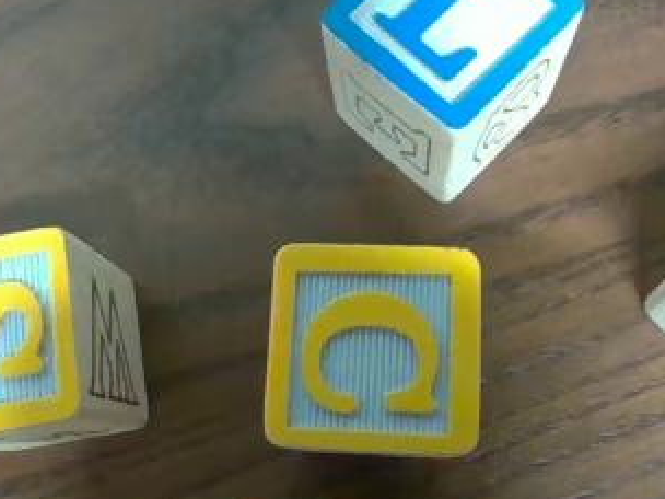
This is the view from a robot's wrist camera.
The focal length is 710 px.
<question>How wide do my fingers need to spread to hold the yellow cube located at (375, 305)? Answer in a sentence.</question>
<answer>To grasp the yellow cube located at (375, 305), the gripper must open about 3.0 centimetres.</answer>
